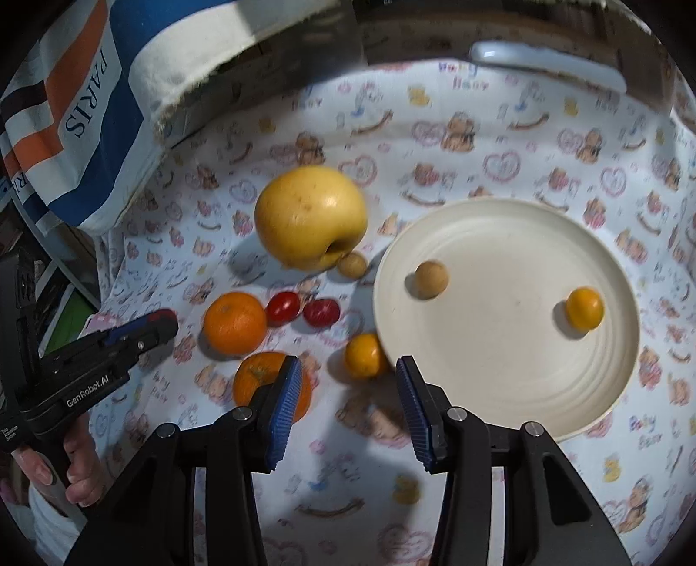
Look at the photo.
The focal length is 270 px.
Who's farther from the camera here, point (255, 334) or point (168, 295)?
Point (168, 295).
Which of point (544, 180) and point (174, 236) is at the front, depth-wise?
Point (544, 180).
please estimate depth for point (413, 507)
About 10.5cm.
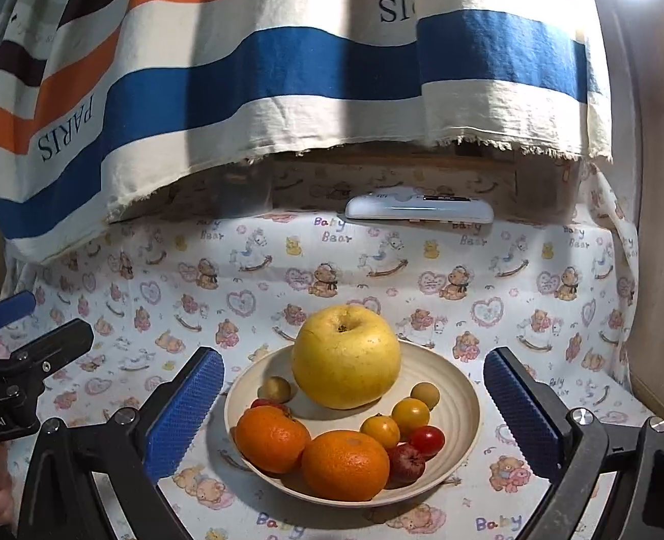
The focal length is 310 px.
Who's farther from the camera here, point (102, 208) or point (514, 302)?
Point (514, 302).
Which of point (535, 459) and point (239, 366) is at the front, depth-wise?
Point (535, 459).
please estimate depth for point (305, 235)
About 29.9cm.
